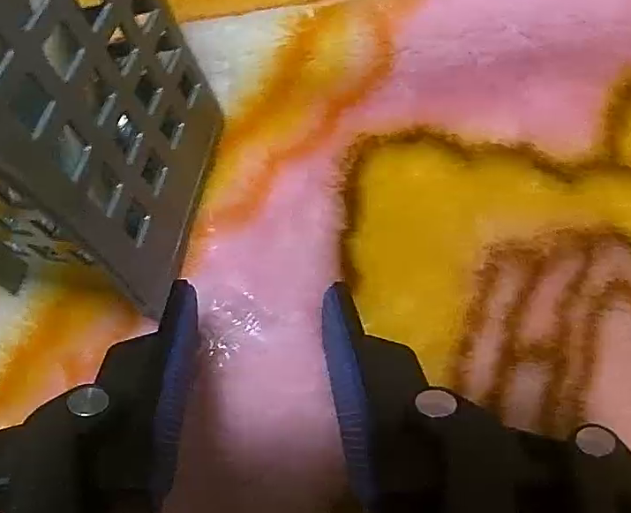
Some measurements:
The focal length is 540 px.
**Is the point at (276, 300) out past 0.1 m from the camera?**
Yes.

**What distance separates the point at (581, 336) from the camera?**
11.0 cm.

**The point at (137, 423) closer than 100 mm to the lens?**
Yes.

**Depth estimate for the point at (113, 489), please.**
6.9 cm.

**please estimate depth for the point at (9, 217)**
10.7 cm.

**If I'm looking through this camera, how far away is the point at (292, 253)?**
13.8 cm.

